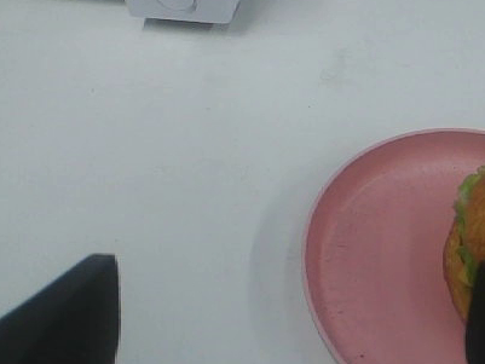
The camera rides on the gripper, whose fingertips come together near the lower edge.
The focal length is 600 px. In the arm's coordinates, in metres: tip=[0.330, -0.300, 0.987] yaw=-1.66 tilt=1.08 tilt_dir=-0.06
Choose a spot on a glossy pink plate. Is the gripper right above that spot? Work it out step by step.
Glossy pink plate: at (377, 261)
Where the gripper would land: below the picture
Gap right in the picture ≈ 0.039 m
Gap up in the picture ≈ 0.146 m
Picture right, in the arm's axes = (cos(yaw), sin(yaw)) = (cos(-1.66), sin(-1.66)) = (-0.089, -0.996)
Picture up, in the arm's axes = (-sin(yaw), cos(yaw)) = (0.996, -0.089)
Move = gap right × picture right + gap up × picture up = 0.039 × (-0.089, -0.996) + 0.146 × (0.996, -0.089) = (0.142, -0.052) m
Goal = tip + move = (0.330, -0.300) + (0.142, -0.052) = (0.472, -0.352) m
Distance to move = √(0.142² + (-0.052)²) = 0.151 m
Lined up (within 0.02 m)? 0.151 ≥ 0.02, so no
